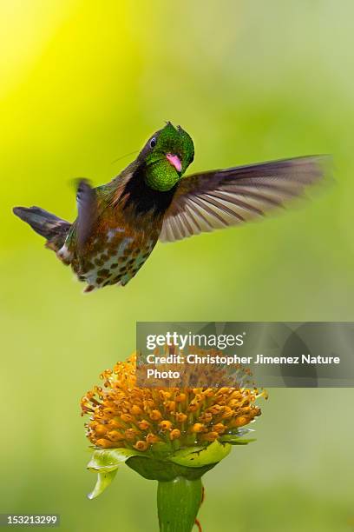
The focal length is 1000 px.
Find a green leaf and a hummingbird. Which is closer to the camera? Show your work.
Green leaf: pixel (201, 455), depth ≈ 20.1 cm
Hummingbird: pixel (164, 205), depth ≈ 23.5 cm
Compare the depths: 20.1 < 23.5
Answer: green leaf
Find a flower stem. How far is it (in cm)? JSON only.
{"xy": [179, 503], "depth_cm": 20.8}
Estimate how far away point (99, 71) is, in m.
0.301
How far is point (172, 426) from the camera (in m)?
0.204
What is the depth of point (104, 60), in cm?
30.2
